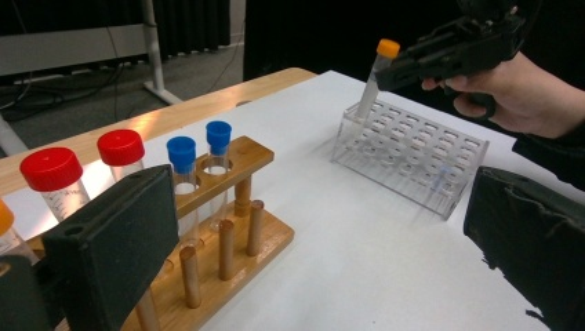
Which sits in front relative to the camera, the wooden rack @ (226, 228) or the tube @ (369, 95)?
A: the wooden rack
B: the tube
A
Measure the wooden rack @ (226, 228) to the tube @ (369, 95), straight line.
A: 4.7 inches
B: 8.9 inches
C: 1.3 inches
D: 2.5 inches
B
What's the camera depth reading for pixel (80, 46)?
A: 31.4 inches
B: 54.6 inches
B
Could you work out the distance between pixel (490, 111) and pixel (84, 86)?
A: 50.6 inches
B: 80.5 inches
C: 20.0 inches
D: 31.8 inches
B
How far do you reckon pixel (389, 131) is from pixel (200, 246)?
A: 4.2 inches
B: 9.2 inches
B
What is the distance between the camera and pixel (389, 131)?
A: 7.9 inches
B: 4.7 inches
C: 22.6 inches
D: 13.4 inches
D
